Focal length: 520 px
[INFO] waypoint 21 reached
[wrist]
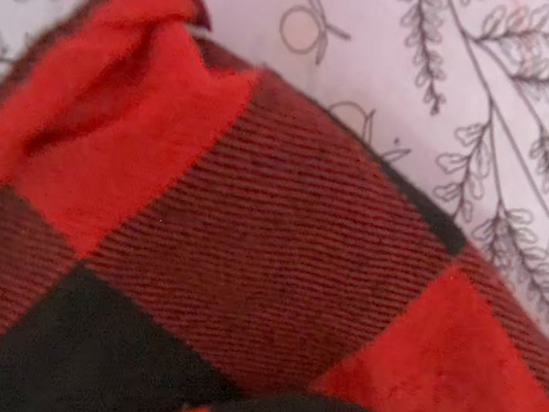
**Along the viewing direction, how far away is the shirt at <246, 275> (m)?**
The shirt at <246, 275> sits about 0.079 meters away.

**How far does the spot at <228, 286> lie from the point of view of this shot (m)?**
The spot at <228, 286> sits about 0.079 meters away.

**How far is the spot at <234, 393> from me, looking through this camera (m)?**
Roughly 0.082 meters.

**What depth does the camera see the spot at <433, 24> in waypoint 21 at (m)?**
About 0.091 meters from the camera.

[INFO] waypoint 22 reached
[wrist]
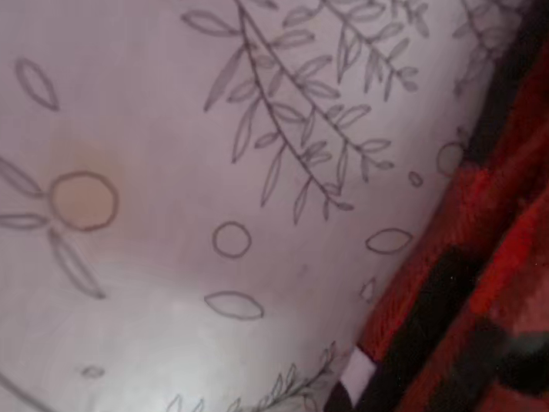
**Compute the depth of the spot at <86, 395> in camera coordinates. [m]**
Close to 0.083 meters.

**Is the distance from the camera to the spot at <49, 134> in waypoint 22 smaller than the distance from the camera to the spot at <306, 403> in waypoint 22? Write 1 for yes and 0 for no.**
1

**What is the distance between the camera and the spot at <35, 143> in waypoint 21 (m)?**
The camera is 0.080 meters from the spot at <35, 143> in waypoint 21.

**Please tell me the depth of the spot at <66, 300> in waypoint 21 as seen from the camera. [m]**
Estimated at 0.079 meters.

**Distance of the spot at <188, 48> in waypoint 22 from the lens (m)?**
About 0.075 meters.

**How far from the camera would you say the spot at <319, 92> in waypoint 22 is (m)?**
0.084 meters from the camera.

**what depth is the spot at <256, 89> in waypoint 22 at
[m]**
Estimated at 0.080 meters.

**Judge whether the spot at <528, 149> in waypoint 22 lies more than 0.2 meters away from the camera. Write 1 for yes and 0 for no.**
0

